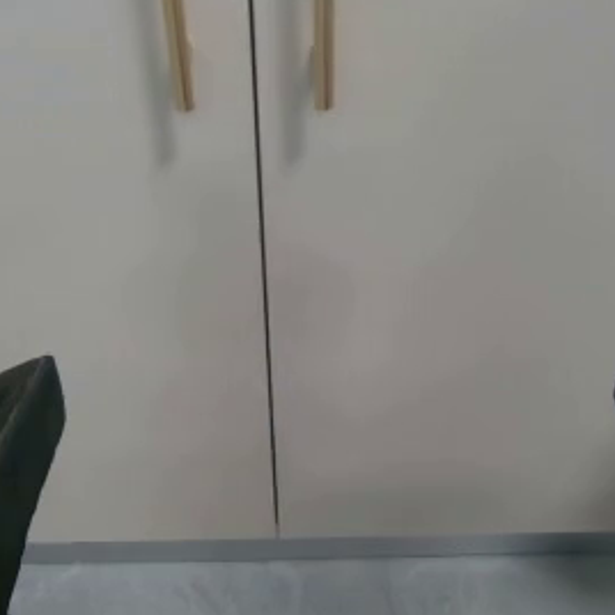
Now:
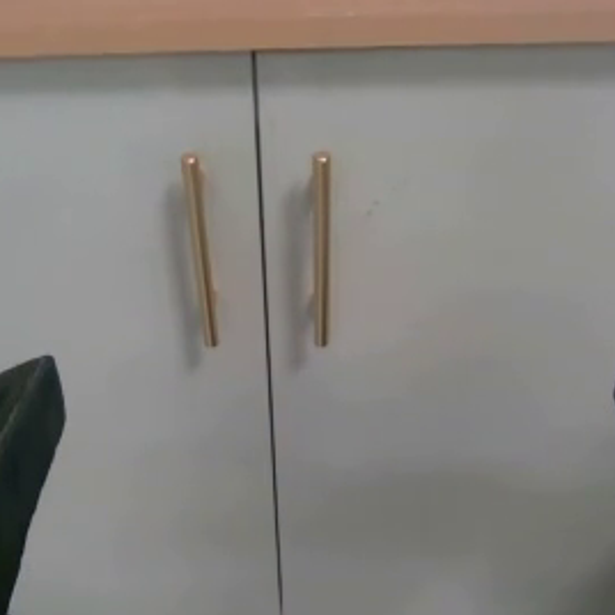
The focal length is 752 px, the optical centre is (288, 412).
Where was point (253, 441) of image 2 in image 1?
[241, 273]
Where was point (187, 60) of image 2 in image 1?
out of view
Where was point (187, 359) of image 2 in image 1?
[160, 147]
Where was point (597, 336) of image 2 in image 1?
out of view
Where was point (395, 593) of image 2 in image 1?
[409, 494]
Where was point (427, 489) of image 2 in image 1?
[450, 348]
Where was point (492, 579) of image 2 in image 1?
[522, 477]
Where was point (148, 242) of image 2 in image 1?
out of view
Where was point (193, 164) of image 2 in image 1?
out of view
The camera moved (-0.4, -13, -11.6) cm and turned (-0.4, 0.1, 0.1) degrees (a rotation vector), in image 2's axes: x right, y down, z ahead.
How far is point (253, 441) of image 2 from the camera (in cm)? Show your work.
Match in image 1: (241, 273)
Lens distortion: small
Without the rotation = (241, 273) rotated by (0.4, -0.1, -0.1) degrees = (239, 268)
Shift in y = 268 - 441 = -173 px
Pixels from centre = 268 - 412 = -144 px
Depth = (focal length × move down - pixels from centre × move ahead) / shift = (752 × (-13) - (-144) × (-11.6)) / (-173) = (-9776 - 1670.4) / (-173) = -11446.4 / (-173) = 66.2 cm
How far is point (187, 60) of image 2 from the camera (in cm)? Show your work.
Match in image 1: out of view, so can't triangulate
Depth by eye ≈ 42.7 cm
